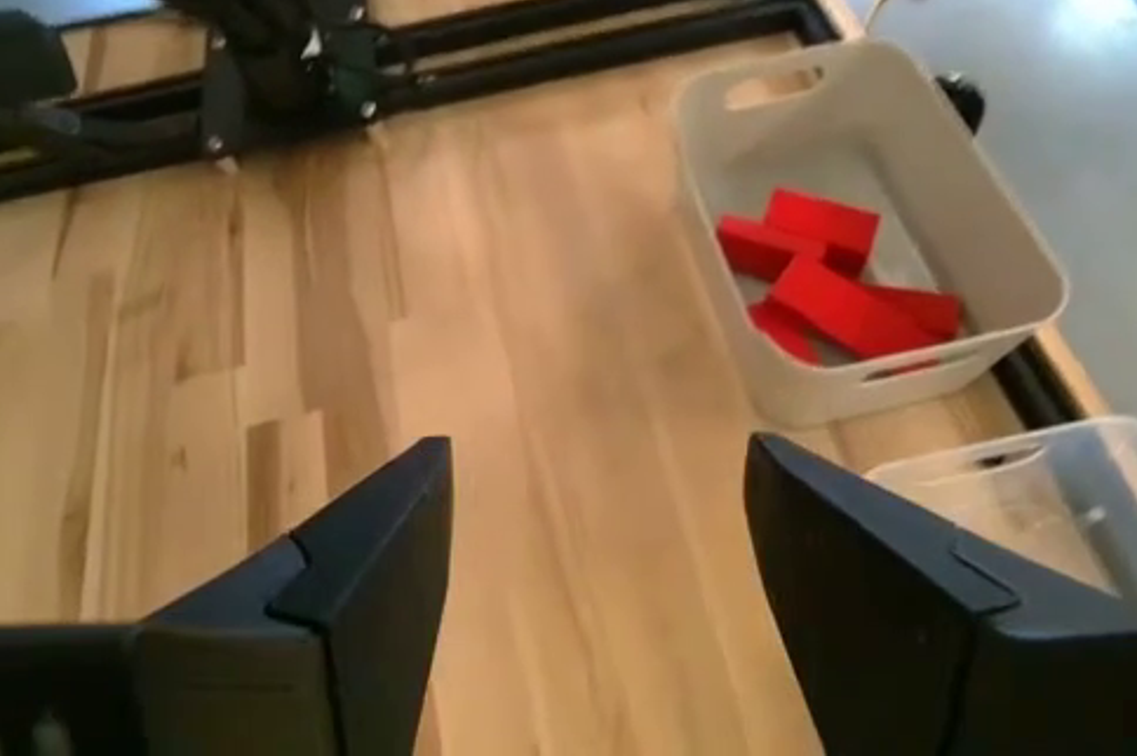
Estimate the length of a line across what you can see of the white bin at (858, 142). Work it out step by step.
True size ≈ 20.6 cm
Edge pixels: (794, 52), (930, 397)
Size in the image = √((930 - 794)² + (397 - 52)²) = 371 px
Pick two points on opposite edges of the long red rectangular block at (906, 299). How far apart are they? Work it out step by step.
True size ≈ 4.9 cm
Edge pixels: (871, 284), (959, 322)
Size in the image = √((959 - 871)² + (322 - 284)²) = 96 px
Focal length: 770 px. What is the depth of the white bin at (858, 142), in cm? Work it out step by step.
Depth = focal length · true size / size in the image = 770 · 20.6 / 371 = 42.8 cm
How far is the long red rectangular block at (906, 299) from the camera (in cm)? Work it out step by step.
Depth = focal length · true size / size in the image = 770 · 4.9 / 96 = 39.3 cm
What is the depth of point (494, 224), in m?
0.49
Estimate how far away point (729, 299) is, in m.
0.39
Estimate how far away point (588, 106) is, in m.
0.54
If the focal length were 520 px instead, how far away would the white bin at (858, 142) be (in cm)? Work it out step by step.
Depth = focal length · true size / size in the image = 520 · 20.6 / 371 = 28.9 cm
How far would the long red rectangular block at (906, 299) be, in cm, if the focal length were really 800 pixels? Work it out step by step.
Depth = focal length · true size / size in the image = 800 · 4.9 / 96 = 40.8 cm
